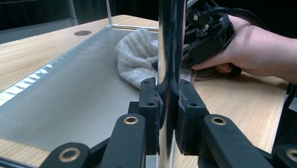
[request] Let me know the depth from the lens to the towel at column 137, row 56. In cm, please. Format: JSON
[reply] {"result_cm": 32.2}
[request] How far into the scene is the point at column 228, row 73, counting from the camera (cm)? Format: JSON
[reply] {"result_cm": 31.1}
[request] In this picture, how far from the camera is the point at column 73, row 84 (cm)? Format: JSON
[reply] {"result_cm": 30.4}
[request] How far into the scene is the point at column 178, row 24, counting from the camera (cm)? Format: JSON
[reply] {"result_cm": 7.4}
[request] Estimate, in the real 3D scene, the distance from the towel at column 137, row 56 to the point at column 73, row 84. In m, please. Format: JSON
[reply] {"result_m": 0.121}
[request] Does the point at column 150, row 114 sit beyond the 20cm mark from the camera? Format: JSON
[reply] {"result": false}
